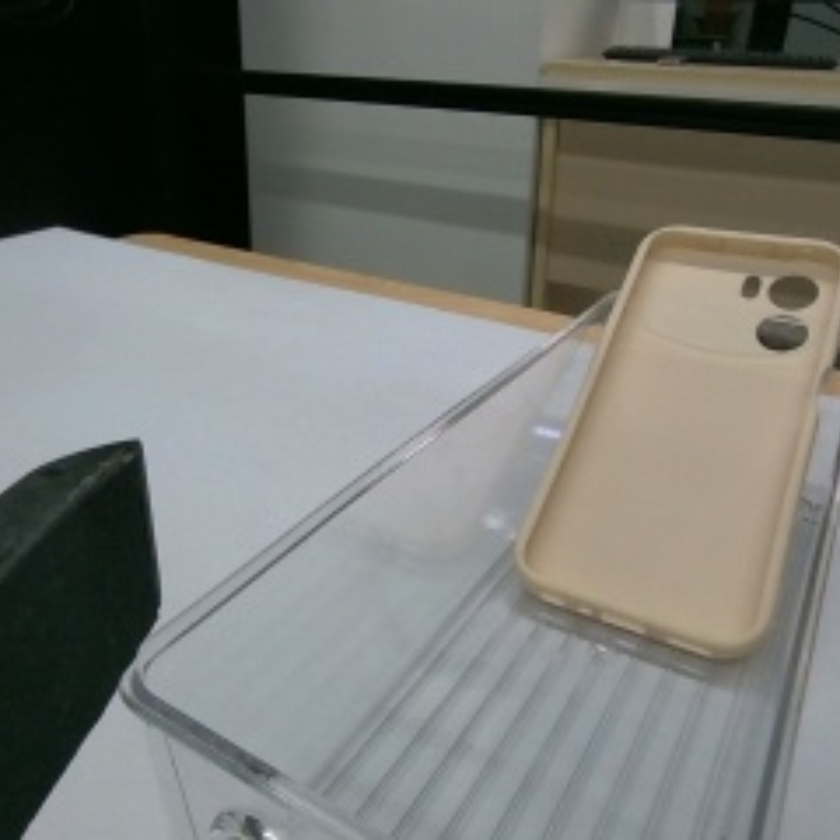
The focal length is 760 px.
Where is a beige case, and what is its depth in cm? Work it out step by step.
Location: (652, 544)
Opposite edges: (582, 403), (806, 459)
Span in pixels = sqrt((806 - 582)^2 + (459 - 403)^2) = 231 px
Real span ≈ 7.7 cm
Distance = focal length * real span / span in pixels = 760 * 7.7 / 231 = 25.3 cm
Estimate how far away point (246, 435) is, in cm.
34.5
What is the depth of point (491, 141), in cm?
152.3
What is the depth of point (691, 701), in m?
0.210
